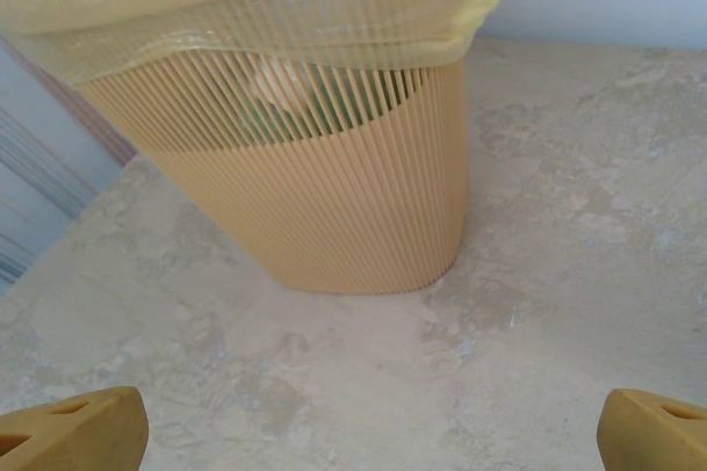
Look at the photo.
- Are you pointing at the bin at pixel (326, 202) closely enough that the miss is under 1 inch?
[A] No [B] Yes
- [A] No
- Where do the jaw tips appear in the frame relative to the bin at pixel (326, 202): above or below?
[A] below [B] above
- [A] below
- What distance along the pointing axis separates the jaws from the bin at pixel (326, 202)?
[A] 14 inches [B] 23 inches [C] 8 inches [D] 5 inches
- [C] 8 inches
